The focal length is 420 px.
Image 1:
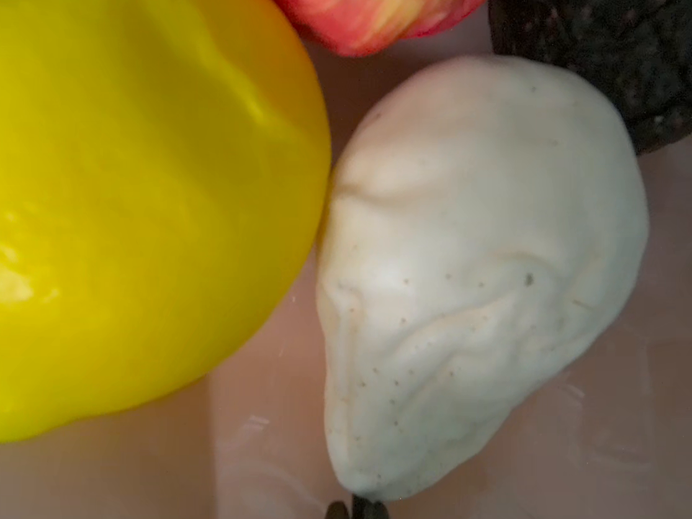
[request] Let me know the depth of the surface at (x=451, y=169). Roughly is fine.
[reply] Approximately 65mm
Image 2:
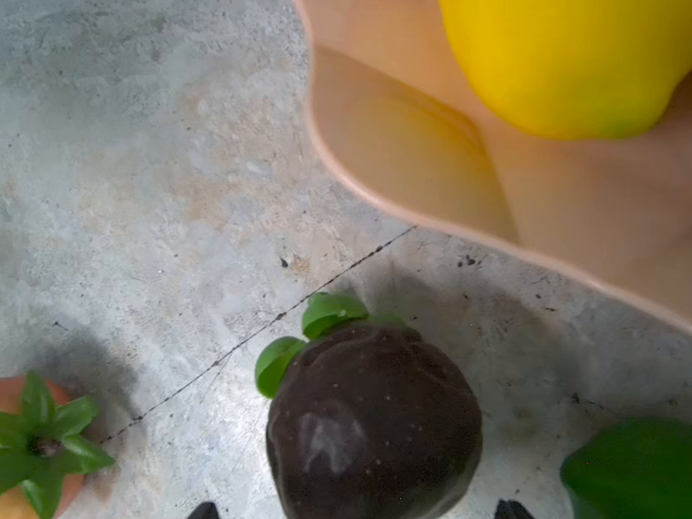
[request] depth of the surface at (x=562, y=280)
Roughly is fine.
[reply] Approximately 137mm
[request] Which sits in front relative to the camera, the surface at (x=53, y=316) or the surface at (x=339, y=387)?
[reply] The surface at (x=339, y=387)
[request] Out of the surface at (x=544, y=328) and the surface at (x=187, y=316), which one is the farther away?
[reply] The surface at (x=187, y=316)
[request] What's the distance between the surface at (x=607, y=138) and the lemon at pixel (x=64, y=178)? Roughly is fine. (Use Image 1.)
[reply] Approximately 80mm
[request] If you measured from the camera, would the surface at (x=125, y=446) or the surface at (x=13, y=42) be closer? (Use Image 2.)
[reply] The surface at (x=125, y=446)
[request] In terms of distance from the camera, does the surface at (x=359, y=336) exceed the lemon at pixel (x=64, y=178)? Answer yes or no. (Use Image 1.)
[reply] Yes
